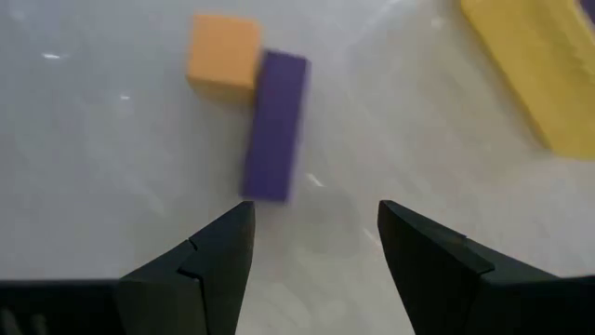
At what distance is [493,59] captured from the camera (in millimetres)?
179

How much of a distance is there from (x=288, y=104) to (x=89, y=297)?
123 millimetres

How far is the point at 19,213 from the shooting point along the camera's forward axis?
0.148 metres

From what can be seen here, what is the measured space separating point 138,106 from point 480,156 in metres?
0.194

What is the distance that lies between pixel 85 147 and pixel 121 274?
67 millimetres

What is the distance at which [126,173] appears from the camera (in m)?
0.155

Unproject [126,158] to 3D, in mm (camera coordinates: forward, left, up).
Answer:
(155, 87, 3)

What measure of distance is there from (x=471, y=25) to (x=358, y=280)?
16.3cm

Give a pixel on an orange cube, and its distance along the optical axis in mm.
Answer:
(223, 51), 134 mm

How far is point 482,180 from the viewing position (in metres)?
0.176

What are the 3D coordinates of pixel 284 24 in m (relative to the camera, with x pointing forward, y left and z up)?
(0.170, 0.006, 0.079)

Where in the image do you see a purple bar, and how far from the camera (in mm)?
(275, 123), 146 mm

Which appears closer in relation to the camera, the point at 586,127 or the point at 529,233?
the point at 586,127

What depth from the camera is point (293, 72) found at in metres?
0.148

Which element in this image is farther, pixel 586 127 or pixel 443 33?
pixel 443 33

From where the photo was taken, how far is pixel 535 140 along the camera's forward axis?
181 mm

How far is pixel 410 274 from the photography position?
86 millimetres

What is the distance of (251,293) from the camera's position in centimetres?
15.7
